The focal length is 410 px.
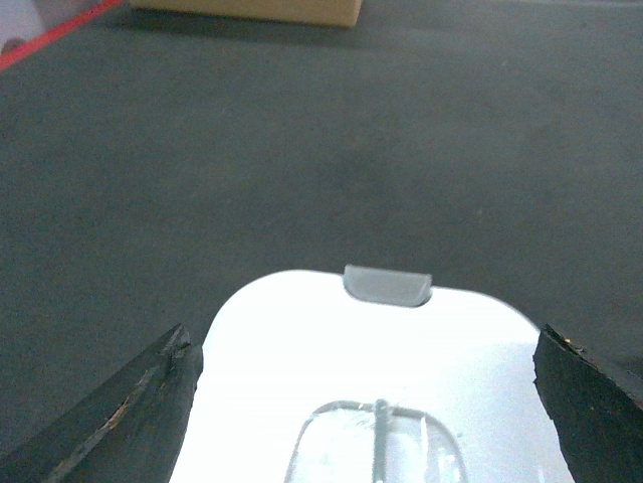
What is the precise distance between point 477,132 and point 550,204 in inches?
6.24

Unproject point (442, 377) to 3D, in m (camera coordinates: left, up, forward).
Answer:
(-0.072, -0.082, 0.259)

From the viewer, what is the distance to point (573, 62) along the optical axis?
29.22 inches

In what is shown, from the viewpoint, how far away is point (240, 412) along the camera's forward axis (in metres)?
0.24

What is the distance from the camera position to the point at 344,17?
2.506 ft

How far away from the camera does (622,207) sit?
428mm

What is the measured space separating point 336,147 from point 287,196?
114 millimetres

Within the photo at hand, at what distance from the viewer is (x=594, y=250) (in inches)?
14.85

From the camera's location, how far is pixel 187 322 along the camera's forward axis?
302 millimetres

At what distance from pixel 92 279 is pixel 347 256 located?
0.21 metres

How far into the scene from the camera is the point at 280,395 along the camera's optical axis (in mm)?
249

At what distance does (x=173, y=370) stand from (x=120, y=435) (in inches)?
0.69

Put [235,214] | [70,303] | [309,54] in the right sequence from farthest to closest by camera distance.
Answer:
[309,54]
[235,214]
[70,303]

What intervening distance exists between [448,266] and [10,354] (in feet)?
1.10

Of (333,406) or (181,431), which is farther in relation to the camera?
(333,406)

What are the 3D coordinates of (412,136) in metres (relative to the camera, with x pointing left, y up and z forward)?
(-0.105, 0.146, 0.518)

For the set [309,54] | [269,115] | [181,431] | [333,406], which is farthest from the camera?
[309,54]

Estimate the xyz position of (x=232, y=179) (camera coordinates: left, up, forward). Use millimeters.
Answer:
(105, 76, 435)

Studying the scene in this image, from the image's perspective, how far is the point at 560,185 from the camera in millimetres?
454

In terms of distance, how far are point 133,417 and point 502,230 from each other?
0.38 metres

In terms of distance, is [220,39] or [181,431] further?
[220,39]

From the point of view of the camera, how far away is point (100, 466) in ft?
0.21

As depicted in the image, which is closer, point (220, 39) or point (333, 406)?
point (333, 406)
